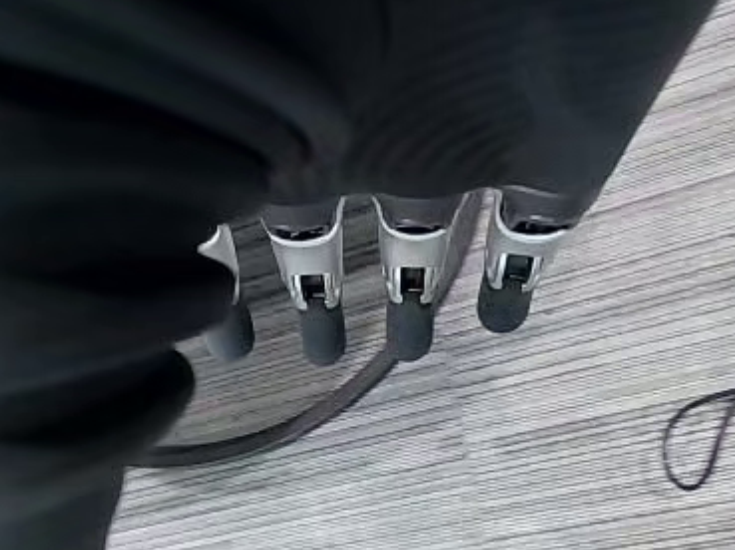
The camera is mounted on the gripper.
Which one is farther, camera-wise: the spot at pixel x=498, y=154 or the spot at pixel x=265, y=525? Answer in a sentence.
For the spot at pixel x=498, y=154 versus the spot at pixel x=265, y=525, the deeper object is the spot at pixel x=265, y=525.
Looking at this photo, what's the depth of the spot at pixel x=409, y=419? Answer in a sentence.
The distance from the camera to the spot at pixel x=409, y=419 is 61.9 cm.
Range to the spot at pixel x=644, y=433? Answer in a sentence.
Judging by eye, the spot at pixel x=644, y=433 is 54.9 cm from the camera.
What's the distance from my viewpoint to the spot at pixel x=240, y=463? Tell me briefly.
The depth of the spot at pixel x=240, y=463 is 66.4 cm.
Tell me the distance from the camera to the spot at pixel x=628, y=130. Answer in a sentence.
The z-distance from the camera to the spot at pixel x=628, y=130 is 9.9 cm.
